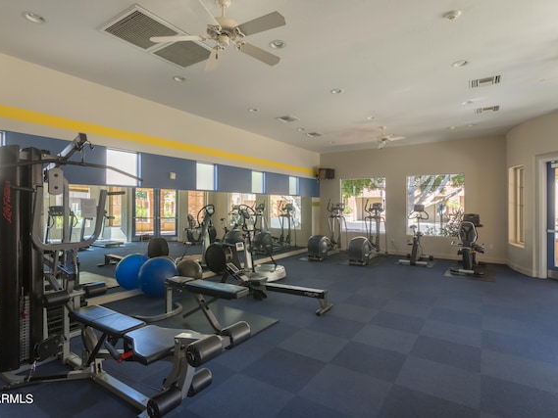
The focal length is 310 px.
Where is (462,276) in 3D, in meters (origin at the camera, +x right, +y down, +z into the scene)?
(3.75, 1.38, 6.30)

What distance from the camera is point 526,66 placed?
3858 millimetres

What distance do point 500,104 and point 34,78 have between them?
23.1ft

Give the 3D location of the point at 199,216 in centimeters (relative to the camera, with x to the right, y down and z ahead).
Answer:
(-160, 16, 616)

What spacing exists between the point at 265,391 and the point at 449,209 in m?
7.79

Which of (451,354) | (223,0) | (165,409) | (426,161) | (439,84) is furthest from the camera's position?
(426,161)

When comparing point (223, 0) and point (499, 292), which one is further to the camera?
point (499, 292)

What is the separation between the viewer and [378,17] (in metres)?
2.86

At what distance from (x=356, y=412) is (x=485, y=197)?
24.5 ft

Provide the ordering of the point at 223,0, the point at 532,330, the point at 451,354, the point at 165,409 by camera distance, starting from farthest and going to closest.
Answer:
the point at 532,330, the point at 451,354, the point at 223,0, the point at 165,409

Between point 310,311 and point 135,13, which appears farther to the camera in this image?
point 310,311

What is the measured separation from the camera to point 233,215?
6890mm

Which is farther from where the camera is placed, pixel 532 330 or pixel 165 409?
pixel 532 330

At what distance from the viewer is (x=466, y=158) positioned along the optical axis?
7982mm

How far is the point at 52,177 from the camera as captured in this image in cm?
251

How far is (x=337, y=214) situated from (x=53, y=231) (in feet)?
22.8

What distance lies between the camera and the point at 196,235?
6.16m

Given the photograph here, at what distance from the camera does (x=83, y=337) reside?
2572 mm

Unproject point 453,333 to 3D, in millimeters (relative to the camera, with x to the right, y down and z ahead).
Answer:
(2008, 1434, 3546)

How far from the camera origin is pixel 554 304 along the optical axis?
14.9 feet

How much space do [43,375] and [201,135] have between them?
462 cm

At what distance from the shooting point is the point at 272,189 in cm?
818

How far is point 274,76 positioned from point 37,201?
3094 mm
